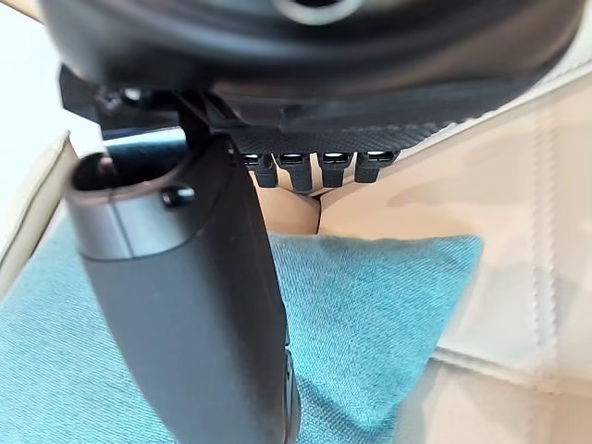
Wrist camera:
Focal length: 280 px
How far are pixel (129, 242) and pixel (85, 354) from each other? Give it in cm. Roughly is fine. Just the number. 17
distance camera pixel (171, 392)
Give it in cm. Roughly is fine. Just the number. 6
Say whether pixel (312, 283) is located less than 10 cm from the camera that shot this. nope
